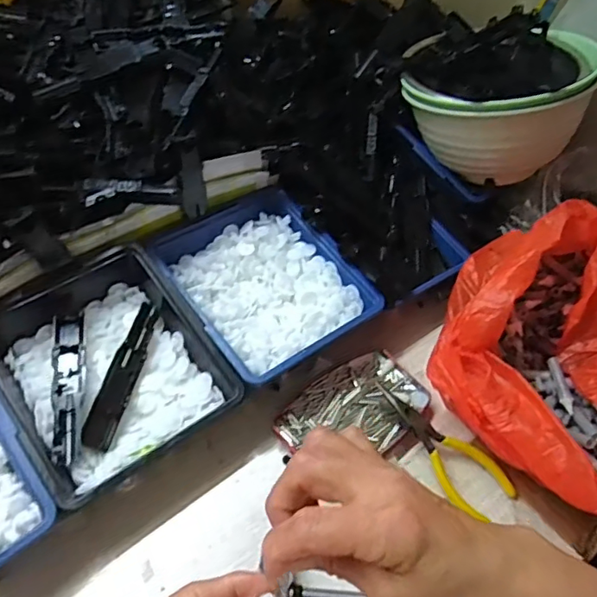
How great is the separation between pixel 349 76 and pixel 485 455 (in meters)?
0.376

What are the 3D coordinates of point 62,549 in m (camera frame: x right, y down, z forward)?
(-0.162, 0.173, 0.394)

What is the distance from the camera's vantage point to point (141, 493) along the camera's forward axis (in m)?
0.420

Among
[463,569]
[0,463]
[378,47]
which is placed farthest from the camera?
[378,47]

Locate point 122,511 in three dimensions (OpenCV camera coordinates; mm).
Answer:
(-128, 154, 413)

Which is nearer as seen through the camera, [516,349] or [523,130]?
[523,130]

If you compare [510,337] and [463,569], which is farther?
[510,337]

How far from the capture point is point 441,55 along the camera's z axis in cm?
48.9

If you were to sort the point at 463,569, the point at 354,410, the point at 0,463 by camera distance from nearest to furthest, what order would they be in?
the point at 463,569 → the point at 0,463 → the point at 354,410

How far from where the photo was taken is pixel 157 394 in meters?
0.434

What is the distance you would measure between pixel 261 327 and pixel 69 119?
0.773 ft

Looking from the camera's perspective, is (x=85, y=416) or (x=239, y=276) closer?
(x=85, y=416)

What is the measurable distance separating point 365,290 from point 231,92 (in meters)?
0.211

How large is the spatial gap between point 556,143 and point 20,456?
1.545 ft

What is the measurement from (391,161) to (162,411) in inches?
12.57

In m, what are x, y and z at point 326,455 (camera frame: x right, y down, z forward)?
(0.013, 0.073, 0.262)

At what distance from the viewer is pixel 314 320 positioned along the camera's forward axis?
468 mm

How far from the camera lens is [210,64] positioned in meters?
0.472

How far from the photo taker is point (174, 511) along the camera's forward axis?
1.383 ft

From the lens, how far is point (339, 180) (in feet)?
1.855

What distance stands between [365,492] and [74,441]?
0.235 m

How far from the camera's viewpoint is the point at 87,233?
1.445 ft

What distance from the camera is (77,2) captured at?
1.710 ft
